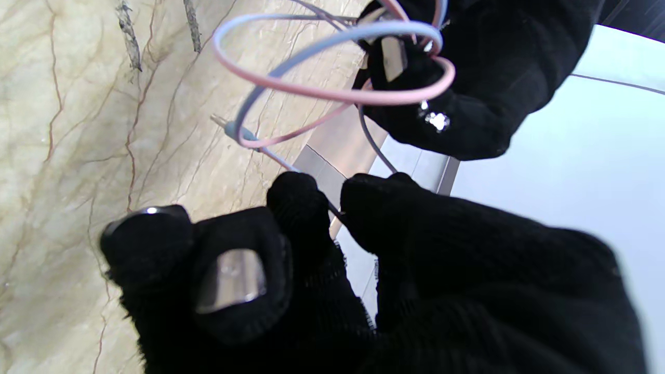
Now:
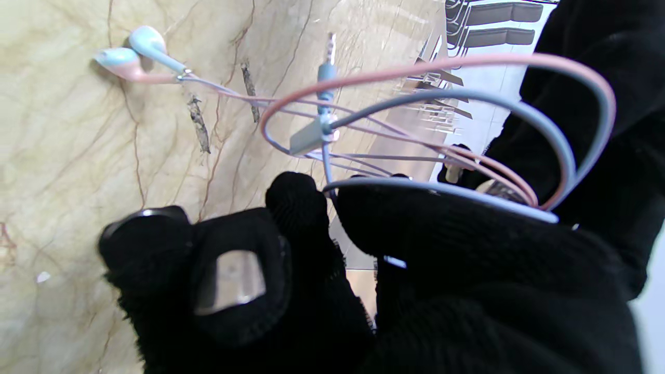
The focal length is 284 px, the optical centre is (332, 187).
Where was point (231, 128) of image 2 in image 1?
[167, 49]
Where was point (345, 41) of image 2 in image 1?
out of view
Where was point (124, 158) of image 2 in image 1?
[37, 50]
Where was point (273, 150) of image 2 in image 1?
[215, 90]
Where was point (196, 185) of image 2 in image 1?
[124, 103]
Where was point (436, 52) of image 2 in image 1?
hidden
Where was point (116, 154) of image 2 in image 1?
[28, 43]
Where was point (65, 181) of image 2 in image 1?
out of view
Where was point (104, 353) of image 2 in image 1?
[12, 265]
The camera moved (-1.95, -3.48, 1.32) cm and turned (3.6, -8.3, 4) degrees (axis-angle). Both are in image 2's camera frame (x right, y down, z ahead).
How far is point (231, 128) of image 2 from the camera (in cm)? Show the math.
Match in image 1: (167, 49)
Lens distortion: small
Without the rotation = (167, 49) rotated by (-3.6, 8.3, -4) degrees = (214, 88)
Disparity in y = 88 - 128 = -40 px
Pixels from centre = 88 - 187 = -99 px
Depth = (focal length * move down - pixels from centre * move ahead) / disparity = (284 * (-3.48) - (-99) * 1.32) / (-40) = (-988.32 - (-130.68)) / (-40) = -857.64 / (-40) = 21.4 cm
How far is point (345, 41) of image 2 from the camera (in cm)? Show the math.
Match in image 1: out of view, so can't triangulate
Depth ~ 34.5 cm
